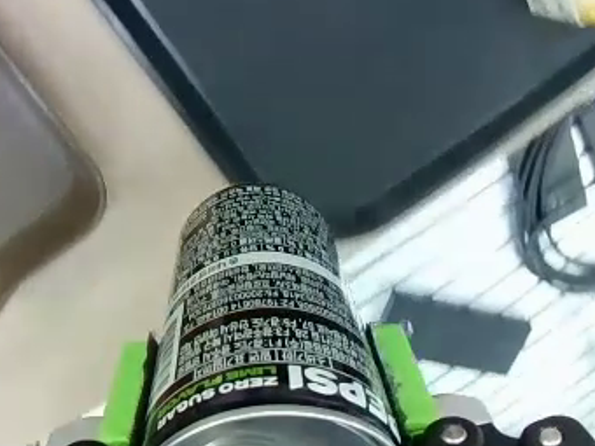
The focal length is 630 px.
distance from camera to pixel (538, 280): 594 millimetres
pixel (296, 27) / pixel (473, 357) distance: 409 millimetres
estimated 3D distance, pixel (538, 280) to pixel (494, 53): 319 millimetres
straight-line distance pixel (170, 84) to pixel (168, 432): 246 millimetres
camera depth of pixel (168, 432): 111 millimetres
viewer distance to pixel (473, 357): 607 millimetres
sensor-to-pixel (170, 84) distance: 325 millimetres
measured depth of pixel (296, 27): 323 millimetres
